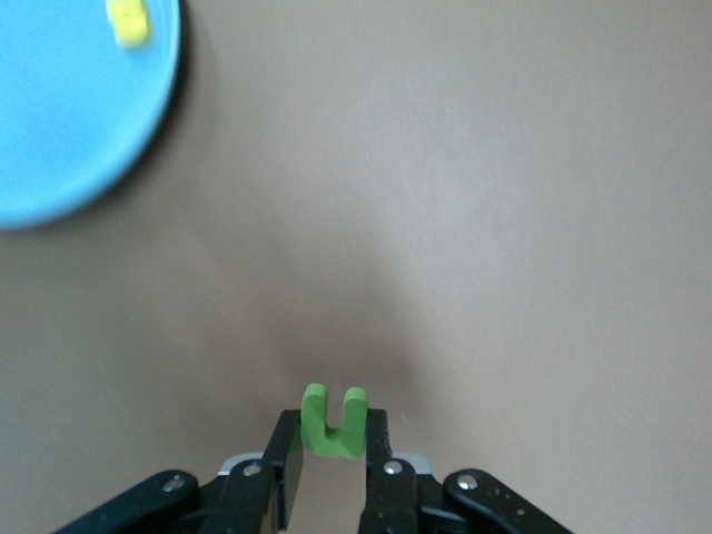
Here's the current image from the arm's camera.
Distance from point (501, 392) to point (97, 20)?
Options: 29.2 centimeters | 17.3 centimeters
29.2 centimeters
Please compute the straight-line distance between point (682, 274) and point (244, 207).
Options: 45.4 centimeters | 168.8 centimeters | 23.5 centimeters | 87.5 centimeters
23.5 centimeters
What's the distance from my viewpoint to point (477, 429)?
Options: 47.8 centimeters | 23.6 centimeters | 11.7 centimeters | 5.8 centimeters
23.6 centimeters
Guess how far point (617, 416) is from the lens.
Options: 95.9 centimeters | 195.2 centimeters | 47.1 centimeters | 23.1 centimeters
23.1 centimeters
Estimate the camera's range to point (244, 207).
Options: 23.5 centimeters | 15.8 centimeters
23.5 centimeters
Find the depth of point (97, 20).
Options: 11.9 centimeters | 22.5 centimeters
22.5 centimeters
